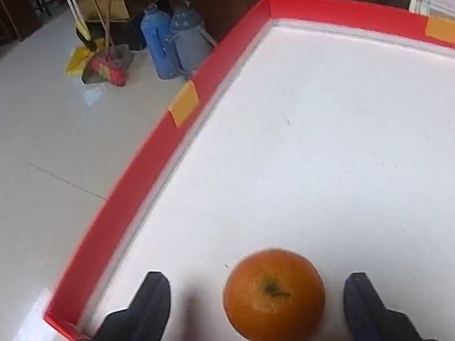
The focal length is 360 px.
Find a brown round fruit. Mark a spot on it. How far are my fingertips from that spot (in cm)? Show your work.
Where the fingertips would meet: at (256, 279), depth ≈ 13.1 cm
Brown round fruit: at (275, 291), depth ≈ 10.9 cm
Ahead = object depth - fingertip depth = 10.9 - 13.1 = -2.2 cm
Right of the fingertips ≈ 0.6 cm
Down from the fingertips ≈ -0.2 cm
Distance = sqrt(ahead^2 + right^2 + down^2) = sqrt((-2.2)^2 + 0.6^2 + (-0.2)^2) = 2.3 cm
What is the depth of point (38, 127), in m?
1.64
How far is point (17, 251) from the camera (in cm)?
115.8
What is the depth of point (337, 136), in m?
0.18
